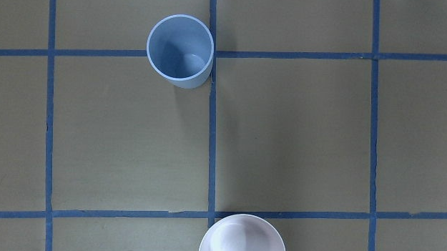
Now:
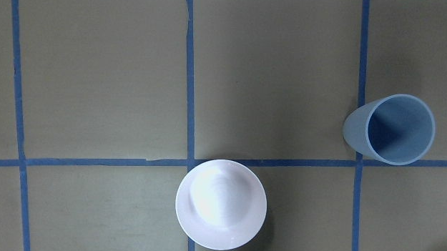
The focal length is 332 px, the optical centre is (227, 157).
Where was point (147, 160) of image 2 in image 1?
[169, 212]
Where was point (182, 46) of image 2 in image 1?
[205, 106]
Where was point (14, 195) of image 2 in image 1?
[39, 246]
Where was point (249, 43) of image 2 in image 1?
[267, 103]
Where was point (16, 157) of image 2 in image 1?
[43, 209]
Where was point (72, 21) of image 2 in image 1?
[103, 82]
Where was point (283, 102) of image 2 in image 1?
[299, 157]
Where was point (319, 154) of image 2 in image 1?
[334, 207]
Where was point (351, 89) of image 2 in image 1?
[363, 146]
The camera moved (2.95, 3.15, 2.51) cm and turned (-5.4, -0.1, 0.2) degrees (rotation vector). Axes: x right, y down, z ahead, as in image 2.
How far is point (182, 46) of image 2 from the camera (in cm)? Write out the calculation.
Match in image 1: (205, 106)
Lens distortion: small
Without the rotation = (205, 106) rotated by (5.4, 0.1, -0.2) degrees = (205, 73)
Parallax in y = 73 - 46 = 27 px
Pixels from centre = 73 - 157 = -84 px
Depth = (focal length * move down - pixels from centre * move ahead) / parallax = (332 * 3.15 - (-84) * 2.51) / 27 = (1045.8 - (-210.84)) / 27 = 1256.64 / 27 = 46.5 cm
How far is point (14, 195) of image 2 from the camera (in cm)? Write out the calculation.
Match in image 1: (39, 246)
Lens distortion: small
Without the rotation = (39, 246) rotated by (5.4, 0.1, -0.2) degrees = (44, 214)
Parallax in x = 44 - 14 = 30 px
Pixels from centre = 44 - 227 = -183 px
Depth = (focal length * move right - pixels from centre * move ahead) / parallax = (332 * 2.95 - (-183) * 2.51) / 30 = (979.4 - (-459.33)) / 30 = 1438.73 / 30 = 48.0 cm
